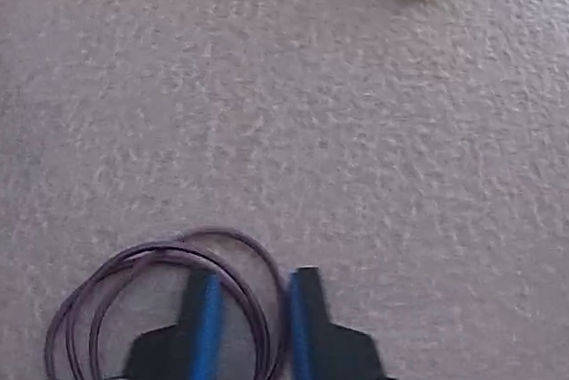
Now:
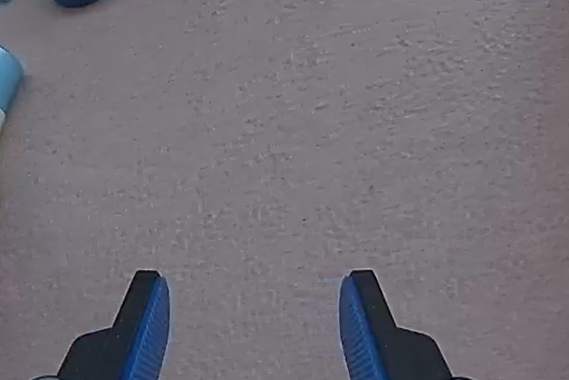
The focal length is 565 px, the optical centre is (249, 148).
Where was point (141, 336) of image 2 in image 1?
on the gripper
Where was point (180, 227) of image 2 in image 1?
out of view
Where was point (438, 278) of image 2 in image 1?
out of view
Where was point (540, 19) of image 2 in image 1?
out of view
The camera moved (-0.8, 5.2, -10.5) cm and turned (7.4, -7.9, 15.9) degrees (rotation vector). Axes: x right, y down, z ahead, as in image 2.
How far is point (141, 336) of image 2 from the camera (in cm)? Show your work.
Same point in image 1: it moves with the camera, so can't triangulate
Depth ≈ 9.4 cm
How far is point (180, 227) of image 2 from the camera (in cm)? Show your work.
Same point in image 1: out of view, so can't triangulate
Depth ≈ 21.5 cm
